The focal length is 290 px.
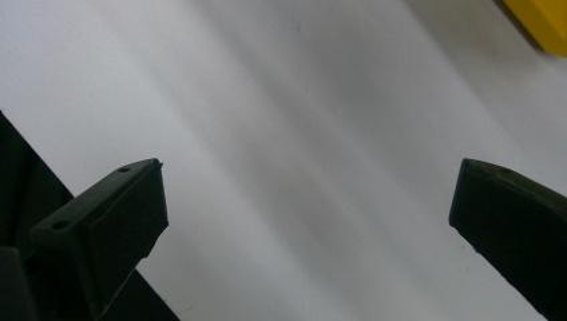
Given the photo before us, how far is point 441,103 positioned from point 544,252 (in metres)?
0.14

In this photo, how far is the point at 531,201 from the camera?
0.07m

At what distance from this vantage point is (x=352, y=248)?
0.19m

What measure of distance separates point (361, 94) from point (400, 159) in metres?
0.05

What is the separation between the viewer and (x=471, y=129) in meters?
0.19

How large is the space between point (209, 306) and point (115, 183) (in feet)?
0.50

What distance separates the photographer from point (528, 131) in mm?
186

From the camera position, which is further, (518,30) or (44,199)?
(44,199)

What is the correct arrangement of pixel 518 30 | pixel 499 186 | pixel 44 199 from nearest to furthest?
pixel 499 186 < pixel 518 30 < pixel 44 199

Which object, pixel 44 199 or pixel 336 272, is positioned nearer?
pixel 336 272

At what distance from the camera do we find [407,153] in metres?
0.19

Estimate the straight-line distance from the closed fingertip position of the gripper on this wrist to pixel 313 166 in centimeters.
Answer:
7.7

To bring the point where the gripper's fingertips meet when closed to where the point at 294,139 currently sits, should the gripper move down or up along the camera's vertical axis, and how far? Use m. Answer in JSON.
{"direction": "up", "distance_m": 0.020}

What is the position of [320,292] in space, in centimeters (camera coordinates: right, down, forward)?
(2.5, 8.8, 19.2)

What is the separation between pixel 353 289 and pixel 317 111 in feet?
0.39

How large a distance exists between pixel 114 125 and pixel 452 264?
24.0 centimetres

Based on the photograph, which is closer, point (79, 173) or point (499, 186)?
point (499, 186)

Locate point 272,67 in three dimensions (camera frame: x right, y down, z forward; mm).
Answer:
(-7, -59, 186)

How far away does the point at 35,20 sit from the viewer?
0.606 ft

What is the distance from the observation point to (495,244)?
0.251 feet

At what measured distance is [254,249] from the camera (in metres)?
0.19

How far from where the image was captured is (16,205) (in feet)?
0.84

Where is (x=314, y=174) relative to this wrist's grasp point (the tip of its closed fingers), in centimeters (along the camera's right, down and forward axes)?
(1.2, 0.3, 7.6)

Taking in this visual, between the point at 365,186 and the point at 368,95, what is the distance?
0.192 feet

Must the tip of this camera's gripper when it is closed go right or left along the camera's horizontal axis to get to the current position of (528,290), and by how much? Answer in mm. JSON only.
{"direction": "right", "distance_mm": 49}

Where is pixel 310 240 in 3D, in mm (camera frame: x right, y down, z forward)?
(18, 52, 190)

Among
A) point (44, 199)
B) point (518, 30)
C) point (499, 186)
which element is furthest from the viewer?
point (44, 199)
